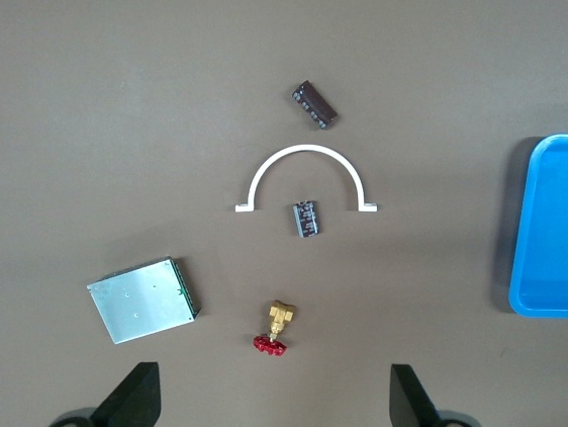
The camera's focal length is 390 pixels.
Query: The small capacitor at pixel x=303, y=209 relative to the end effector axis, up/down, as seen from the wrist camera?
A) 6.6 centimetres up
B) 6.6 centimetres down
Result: A) 6.6 centimetres up
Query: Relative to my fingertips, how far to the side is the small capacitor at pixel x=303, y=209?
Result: 1.6 centimetres right
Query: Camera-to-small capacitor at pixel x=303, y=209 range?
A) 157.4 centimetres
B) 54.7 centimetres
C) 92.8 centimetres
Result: B) 54.7 centimetres
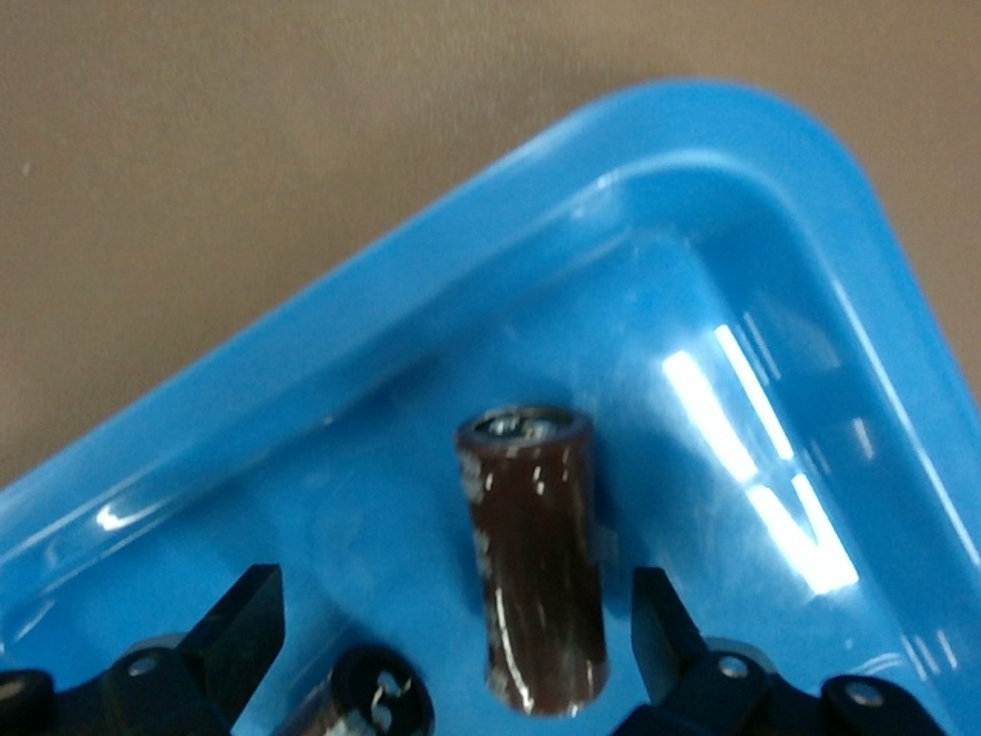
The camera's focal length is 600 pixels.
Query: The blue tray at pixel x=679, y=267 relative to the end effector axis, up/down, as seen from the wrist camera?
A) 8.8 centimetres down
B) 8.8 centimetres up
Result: B) 8.8 centimetres up
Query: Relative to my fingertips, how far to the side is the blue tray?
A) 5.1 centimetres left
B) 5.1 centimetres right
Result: B) 5.1 centimetres right
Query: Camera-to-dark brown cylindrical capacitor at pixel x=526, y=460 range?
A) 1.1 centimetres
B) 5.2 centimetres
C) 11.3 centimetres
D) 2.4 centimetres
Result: C) 11.3 centimetres
